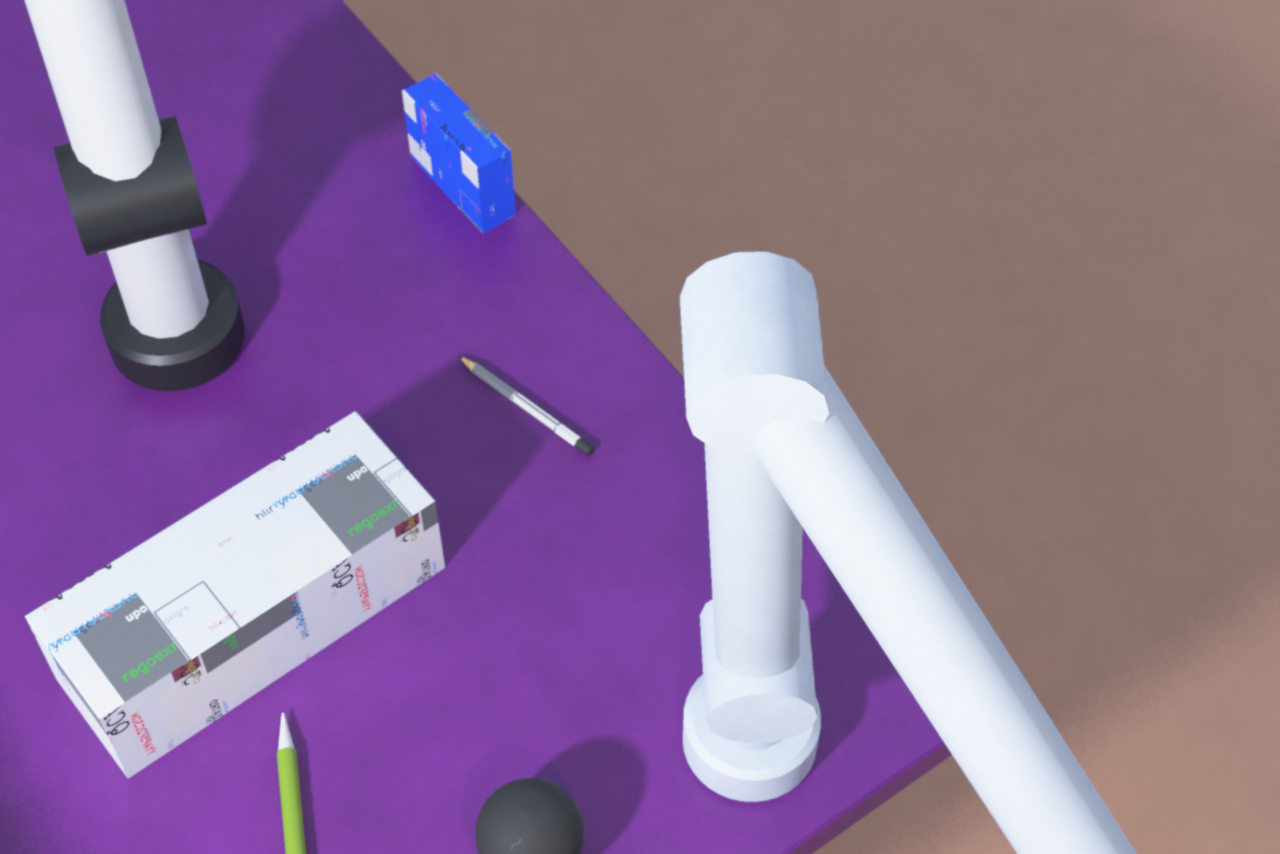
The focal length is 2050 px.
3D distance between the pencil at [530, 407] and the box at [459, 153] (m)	0.17
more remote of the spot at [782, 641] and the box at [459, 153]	box at [459, 153]
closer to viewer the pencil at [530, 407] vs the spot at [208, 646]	spot at [208, 646]
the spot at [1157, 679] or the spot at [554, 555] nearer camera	spot at [554, 555]
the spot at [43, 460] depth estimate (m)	1.23
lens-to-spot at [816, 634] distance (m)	1.16
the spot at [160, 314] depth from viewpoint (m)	1.22
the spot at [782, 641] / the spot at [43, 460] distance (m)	0.49
